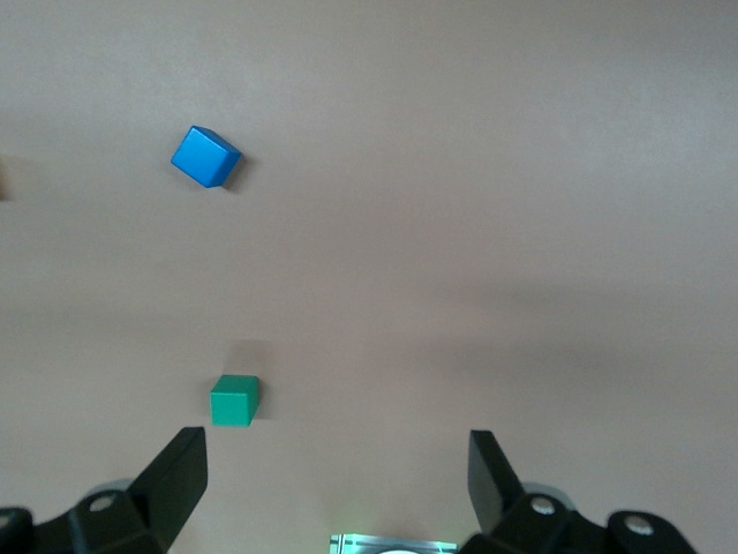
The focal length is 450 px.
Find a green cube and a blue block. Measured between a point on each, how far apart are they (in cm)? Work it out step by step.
Green cube: at (235, 399), depth ≈ 57.3 cm
Blue block: at (205, 157), depth ≈ 49.0 cm
Gap across the image ≈ 29.0 cm
Depth gap = 57.3 − 49.0 = 8.3 cm
Distance = √(gap across the image² + depth gap²) = √(29.0² + 8.3²) = 30.2 cm
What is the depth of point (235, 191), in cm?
55.0
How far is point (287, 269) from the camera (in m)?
0.576
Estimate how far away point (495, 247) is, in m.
0.569
